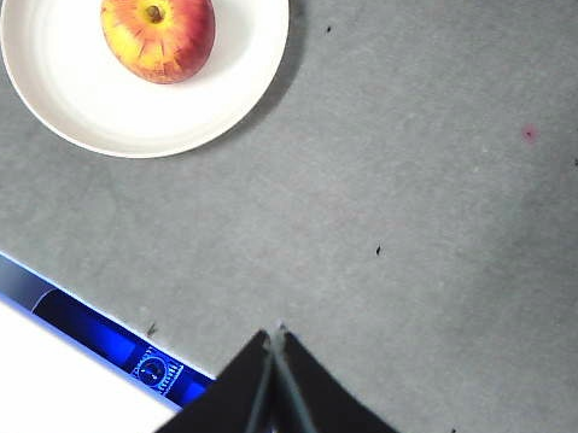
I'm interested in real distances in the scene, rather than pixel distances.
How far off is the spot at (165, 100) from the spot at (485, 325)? Approx. 26.7 cm
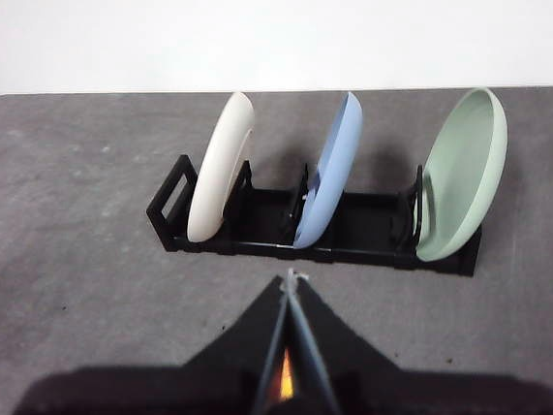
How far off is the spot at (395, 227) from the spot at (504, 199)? Approx. 15.7 cm
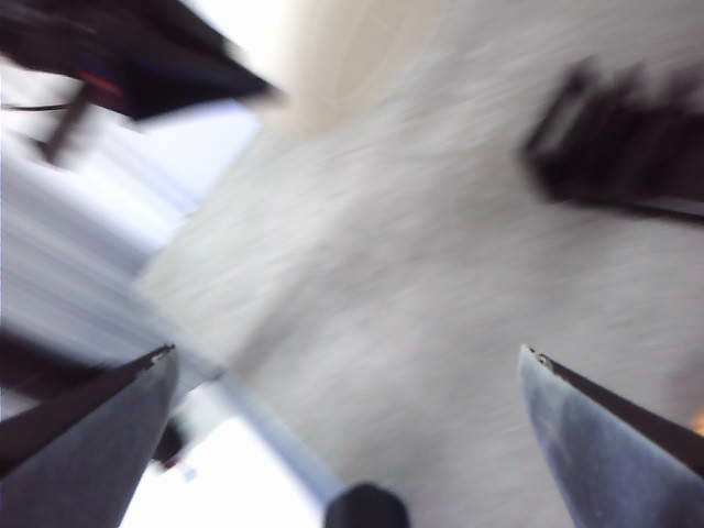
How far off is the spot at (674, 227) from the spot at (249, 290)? Approx. 51.9 cm
